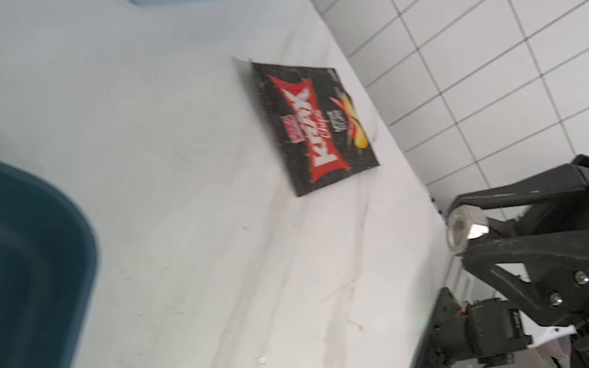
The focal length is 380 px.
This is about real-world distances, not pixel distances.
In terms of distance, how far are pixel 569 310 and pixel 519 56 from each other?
53.1cm

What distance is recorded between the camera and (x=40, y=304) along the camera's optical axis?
0.979 ft

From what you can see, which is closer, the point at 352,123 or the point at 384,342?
the point at 384,342

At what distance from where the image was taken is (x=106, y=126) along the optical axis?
15.28 inches

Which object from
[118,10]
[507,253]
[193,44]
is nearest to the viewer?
[507,253]

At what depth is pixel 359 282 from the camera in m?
0.51

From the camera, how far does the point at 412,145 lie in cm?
75.7

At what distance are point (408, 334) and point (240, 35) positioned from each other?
44.2 centimetres

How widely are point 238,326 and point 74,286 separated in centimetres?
14.6

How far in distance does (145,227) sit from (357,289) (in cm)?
26.3

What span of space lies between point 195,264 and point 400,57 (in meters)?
0.51

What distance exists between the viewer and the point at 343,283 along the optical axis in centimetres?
48.9

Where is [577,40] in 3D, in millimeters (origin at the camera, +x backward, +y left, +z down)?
(-544, -435, -213)

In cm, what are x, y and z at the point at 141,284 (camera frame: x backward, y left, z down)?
(-34.8, 11.9, 8.0)

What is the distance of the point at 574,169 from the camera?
0.661 feet

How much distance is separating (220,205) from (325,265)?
0.472 ft

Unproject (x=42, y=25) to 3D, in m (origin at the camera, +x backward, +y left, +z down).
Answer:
(-0.392, 0.192, -0.114)

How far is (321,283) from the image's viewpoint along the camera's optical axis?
465 mm

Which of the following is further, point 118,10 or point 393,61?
point 393,61

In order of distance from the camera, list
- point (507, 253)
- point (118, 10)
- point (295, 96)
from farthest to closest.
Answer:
point (295, 96) > point (118, 10) > point (507, 253)

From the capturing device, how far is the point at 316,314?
0.44m

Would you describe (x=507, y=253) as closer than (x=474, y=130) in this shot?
Yes

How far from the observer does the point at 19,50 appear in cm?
37.2
